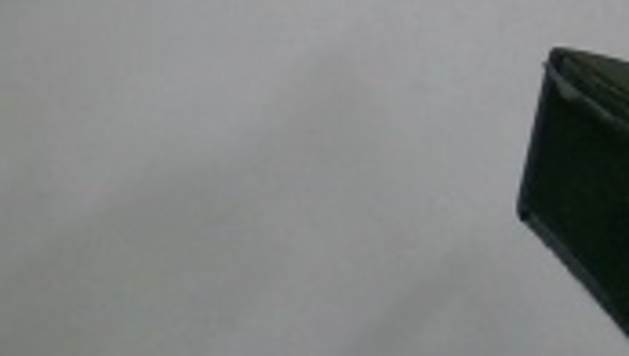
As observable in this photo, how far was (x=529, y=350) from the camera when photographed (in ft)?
0.459

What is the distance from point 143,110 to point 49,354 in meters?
0.044

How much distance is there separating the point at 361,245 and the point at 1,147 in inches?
2.44

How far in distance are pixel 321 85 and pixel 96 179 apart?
1.78 inches

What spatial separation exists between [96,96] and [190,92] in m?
0.017

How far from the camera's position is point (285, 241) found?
5.26 inches

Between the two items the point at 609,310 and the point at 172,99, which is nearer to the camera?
the point at 609,310

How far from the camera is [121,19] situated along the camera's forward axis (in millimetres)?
139

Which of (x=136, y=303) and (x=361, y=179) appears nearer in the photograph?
(x=136, y=303)

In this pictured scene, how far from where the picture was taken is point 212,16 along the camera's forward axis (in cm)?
14.5

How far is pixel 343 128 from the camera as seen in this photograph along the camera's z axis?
14.5cm

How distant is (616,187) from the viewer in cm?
9.0

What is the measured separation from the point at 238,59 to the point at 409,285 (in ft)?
0.159

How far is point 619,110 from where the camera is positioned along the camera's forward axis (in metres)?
0.089

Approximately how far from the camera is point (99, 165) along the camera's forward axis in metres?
0.128

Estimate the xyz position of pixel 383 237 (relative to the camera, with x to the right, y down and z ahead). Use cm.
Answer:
(1.1, 1.0, 13.9)

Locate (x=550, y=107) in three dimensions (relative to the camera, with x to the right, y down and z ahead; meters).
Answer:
(0.026, -0.008, 0.096)

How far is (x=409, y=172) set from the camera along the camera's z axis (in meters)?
0.146

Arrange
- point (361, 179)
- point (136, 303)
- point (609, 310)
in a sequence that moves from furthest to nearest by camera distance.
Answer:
point (361, 179), point (136, 303), point (609, 310)

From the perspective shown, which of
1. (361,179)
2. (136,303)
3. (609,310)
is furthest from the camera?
(361,179)

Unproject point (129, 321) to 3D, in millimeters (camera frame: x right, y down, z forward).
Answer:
(-29, 22, 121)
